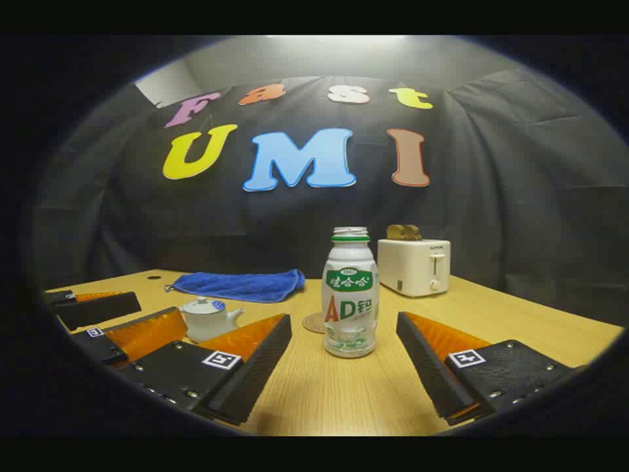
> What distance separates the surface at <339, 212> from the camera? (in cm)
61.5 cm.
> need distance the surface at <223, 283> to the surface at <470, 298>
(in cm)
61.1 cm or so.
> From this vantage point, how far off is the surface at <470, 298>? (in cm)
33.2 cm.
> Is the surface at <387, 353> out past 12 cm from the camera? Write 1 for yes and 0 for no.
1
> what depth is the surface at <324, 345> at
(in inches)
The surface at <324, 345> sits about 9.0 in away.
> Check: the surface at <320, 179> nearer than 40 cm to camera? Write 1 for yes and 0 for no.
0
